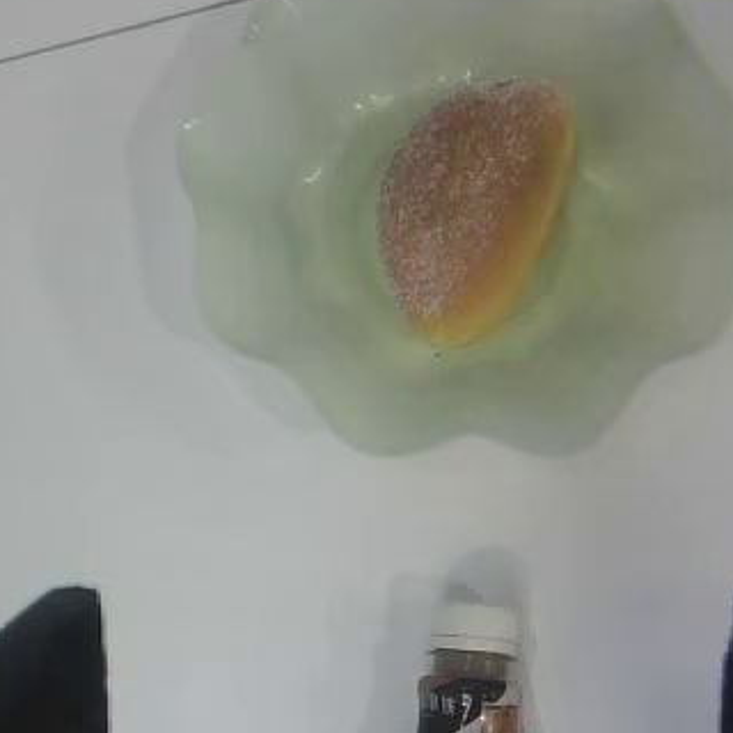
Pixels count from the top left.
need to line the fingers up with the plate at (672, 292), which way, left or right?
right
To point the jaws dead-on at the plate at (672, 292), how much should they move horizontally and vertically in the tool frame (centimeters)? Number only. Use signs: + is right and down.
10.4, 5.8
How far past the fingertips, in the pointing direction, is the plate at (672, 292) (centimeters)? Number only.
32.4
